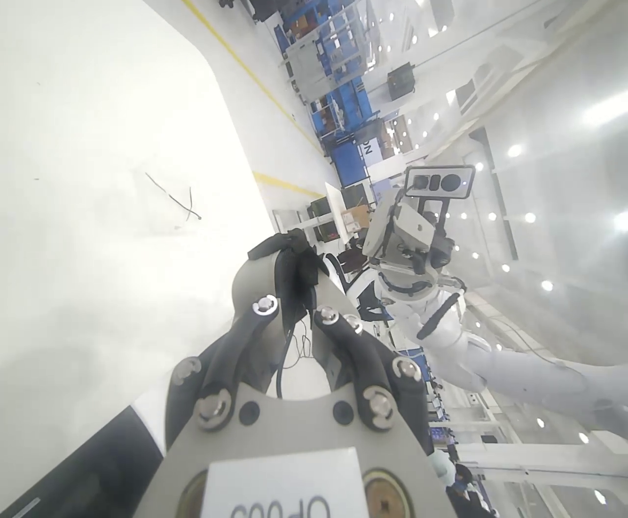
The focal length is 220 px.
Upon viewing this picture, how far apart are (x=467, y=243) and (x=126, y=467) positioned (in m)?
7.499

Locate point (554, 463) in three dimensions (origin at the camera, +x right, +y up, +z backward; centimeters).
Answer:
(408.8, -333.8, -353.9)

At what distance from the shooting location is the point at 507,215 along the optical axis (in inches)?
188.19

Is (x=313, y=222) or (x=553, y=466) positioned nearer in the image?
(x=313, y=222)

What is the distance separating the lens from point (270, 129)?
111.13 inches

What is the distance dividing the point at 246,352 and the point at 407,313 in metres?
0.318

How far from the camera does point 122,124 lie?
29.9 cm

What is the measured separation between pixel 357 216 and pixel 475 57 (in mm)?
4836

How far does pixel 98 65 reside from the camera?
28.9 centimetres

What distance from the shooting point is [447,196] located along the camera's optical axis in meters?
0.246

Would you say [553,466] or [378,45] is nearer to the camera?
[553,466]

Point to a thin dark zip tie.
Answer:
(173,199)

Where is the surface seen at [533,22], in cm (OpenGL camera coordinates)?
(380.1, 386.6, -359.0)

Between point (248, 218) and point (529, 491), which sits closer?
point (248, 218)

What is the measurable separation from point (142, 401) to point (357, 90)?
6.175 m

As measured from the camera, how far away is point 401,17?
4.396 m

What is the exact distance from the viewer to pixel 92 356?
0.208m

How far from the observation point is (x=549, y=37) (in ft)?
11.219
